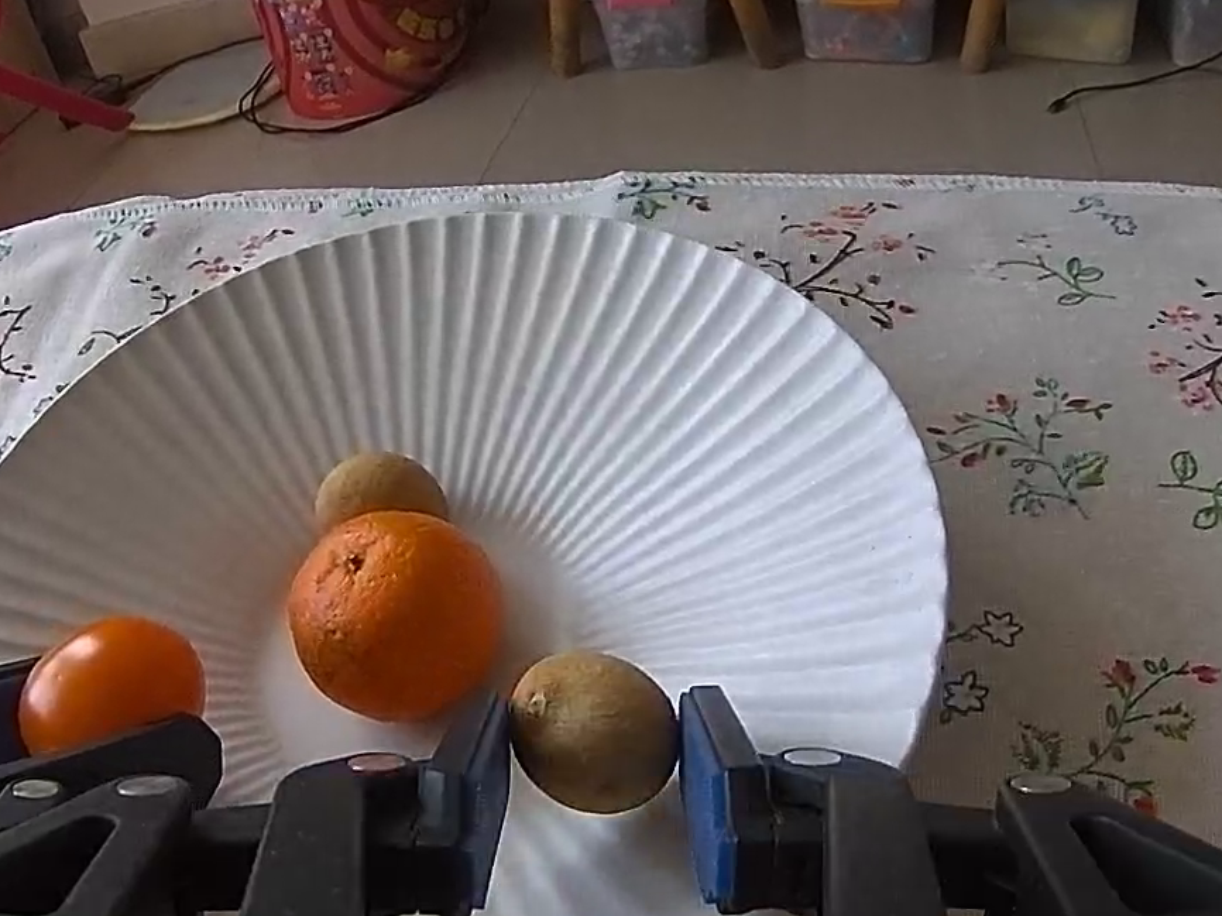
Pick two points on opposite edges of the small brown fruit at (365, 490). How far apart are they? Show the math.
Actual span ~ 2.7 cm
Edges: (316, 497), (438, 482)
Span in pixels = sqrt((438 - 316)**2 + (497 - 482)**2) = 123 px
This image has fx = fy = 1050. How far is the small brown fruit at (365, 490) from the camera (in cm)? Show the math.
Depth = focal length * actual span / span in pixels = 1050 * 2.7 / 123 = 23.0 cm
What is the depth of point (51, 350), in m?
0.328
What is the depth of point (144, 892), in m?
0.072
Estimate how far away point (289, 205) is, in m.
0.355
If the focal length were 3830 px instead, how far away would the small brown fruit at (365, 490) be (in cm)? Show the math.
Depth = focal length * actual span / span in pixels = 3830 * 2.7 / 123 = 84.1 cm
